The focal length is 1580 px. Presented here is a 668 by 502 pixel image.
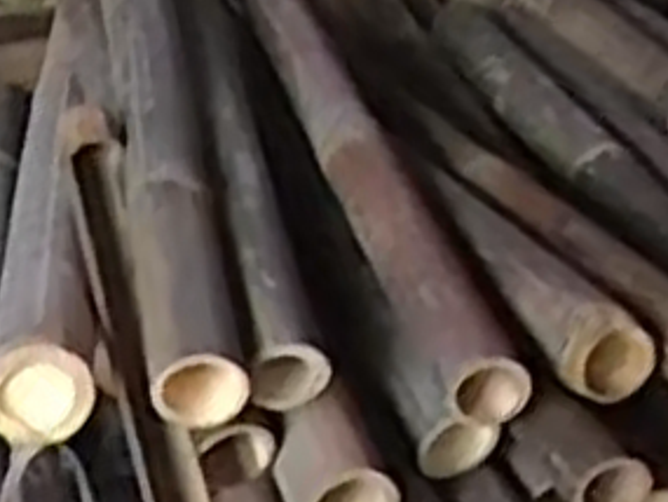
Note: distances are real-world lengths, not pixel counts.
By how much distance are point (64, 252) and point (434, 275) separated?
0.843 feet

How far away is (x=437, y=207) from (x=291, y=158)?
12.8cm

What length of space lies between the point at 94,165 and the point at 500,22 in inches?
23.39

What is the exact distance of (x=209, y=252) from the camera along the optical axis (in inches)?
42.00

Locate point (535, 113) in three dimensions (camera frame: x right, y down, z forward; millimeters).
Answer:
(178, -123, 1434)

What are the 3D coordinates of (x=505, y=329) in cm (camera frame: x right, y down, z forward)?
(11.3, 5.2, 107.9)

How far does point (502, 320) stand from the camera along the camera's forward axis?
1.09 metres

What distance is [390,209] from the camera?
1.16 m

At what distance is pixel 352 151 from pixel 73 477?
0.34 m

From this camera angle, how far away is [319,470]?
3.404ft

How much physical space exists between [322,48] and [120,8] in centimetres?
17.3

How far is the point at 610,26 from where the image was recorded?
1.54 metres

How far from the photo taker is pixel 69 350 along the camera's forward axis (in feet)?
3.18

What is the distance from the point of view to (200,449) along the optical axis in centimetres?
104.1

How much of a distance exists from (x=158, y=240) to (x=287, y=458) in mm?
171

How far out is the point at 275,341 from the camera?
1.02 metres

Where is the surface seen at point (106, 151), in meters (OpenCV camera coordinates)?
(-0.167, -0.073, 1.148)

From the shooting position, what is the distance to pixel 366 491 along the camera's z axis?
1033 mm
